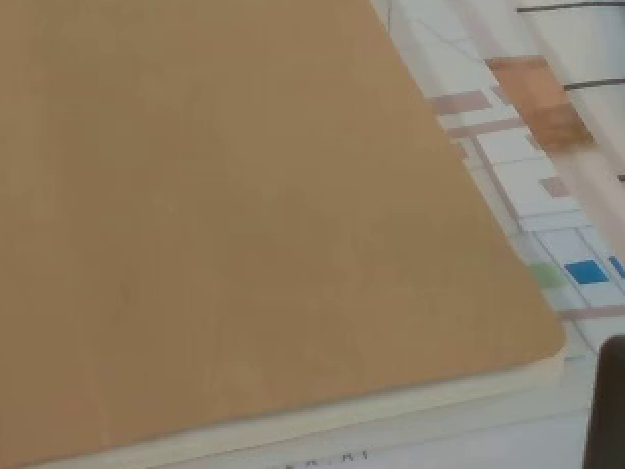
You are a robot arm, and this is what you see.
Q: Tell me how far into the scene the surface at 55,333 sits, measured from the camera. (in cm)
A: 23.8 cm
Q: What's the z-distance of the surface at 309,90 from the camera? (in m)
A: 0.293 m
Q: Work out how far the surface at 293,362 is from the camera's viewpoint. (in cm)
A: 23.6 cm
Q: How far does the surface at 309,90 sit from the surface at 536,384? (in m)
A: 0.091 m
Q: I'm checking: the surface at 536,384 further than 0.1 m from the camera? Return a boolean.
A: true
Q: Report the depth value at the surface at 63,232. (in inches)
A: 10.1 in
